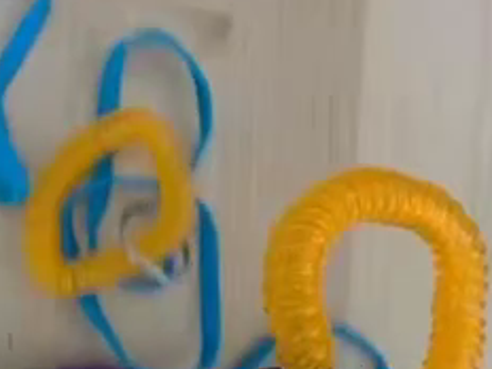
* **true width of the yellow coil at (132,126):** 49 mm.
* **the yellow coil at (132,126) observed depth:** 194 mm.
